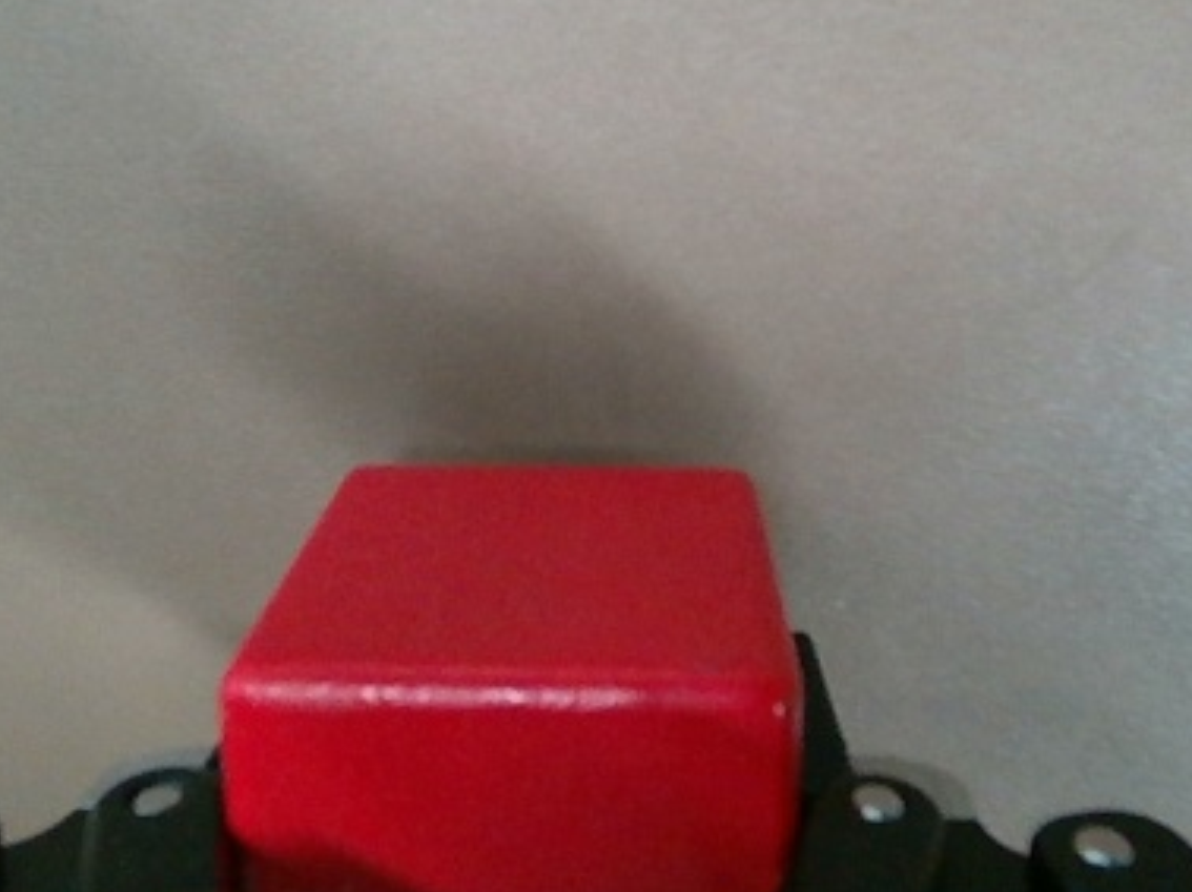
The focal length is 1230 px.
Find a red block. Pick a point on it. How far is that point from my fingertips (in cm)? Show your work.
Where the fingertips would meet: pixel (550, 746), depth ≈ 16.4 cm
Red block: pixel (515, 682), depth ≈ 10.3 cm
Ahead = object depth − fingertip depth = 10.3 − 16.4 = -6.1 cm
Right of the fingertips ≈ 0.1 cm
Down from the fingertips ≈ -2.9 cm
Total distance = √(ahead² + right² + down²) = √((-6.1)² + 0.1² + (-2.9)²) = 6.8 cm
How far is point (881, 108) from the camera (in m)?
0.156
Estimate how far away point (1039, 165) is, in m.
0.156
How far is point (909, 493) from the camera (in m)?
0.166
